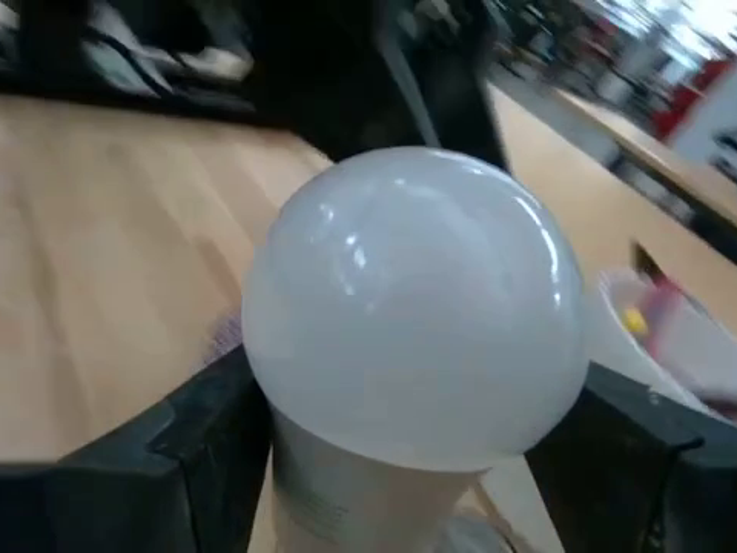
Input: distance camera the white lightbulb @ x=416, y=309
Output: 6.7 centimeters
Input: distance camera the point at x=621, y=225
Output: 90.2 centimeters
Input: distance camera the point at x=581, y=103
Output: 217.3 centimeters
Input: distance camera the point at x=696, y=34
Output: 402.6 centimeters
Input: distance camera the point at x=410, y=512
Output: 8.1 centimeters
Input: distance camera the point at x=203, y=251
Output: 31.4 centimeters
